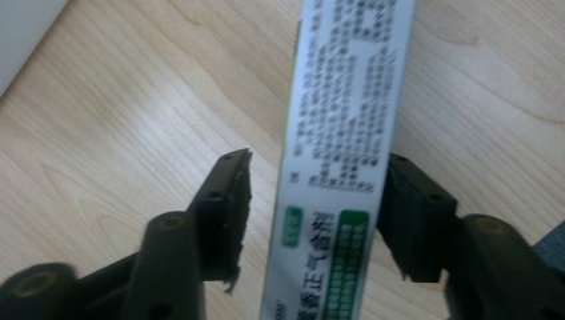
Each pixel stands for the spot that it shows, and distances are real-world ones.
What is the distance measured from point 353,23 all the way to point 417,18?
0.309 feet

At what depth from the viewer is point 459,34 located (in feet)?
0.50

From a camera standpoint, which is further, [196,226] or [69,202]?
[69,202]

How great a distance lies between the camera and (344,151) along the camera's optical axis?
89 millimetres

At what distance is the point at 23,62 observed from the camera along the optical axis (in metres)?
0.17

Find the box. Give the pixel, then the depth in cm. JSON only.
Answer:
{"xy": [340, 134], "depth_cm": 8.8}

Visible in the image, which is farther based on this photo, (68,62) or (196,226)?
(68,62)

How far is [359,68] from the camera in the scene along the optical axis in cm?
8.6

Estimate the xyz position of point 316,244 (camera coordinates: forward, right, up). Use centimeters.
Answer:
(9.2, 1.1, -2.7)

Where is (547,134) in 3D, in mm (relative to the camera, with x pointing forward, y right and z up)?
(157, 145, 14)

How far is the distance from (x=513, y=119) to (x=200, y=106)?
6.88 inches

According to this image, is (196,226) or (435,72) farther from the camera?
(435,72)

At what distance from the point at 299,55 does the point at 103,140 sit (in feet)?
0.47

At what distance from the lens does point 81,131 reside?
0.17 meters

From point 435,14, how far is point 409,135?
2.57 inches

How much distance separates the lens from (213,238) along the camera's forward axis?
75 millimetres

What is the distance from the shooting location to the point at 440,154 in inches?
6.40

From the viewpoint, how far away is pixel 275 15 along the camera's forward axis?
0.16m
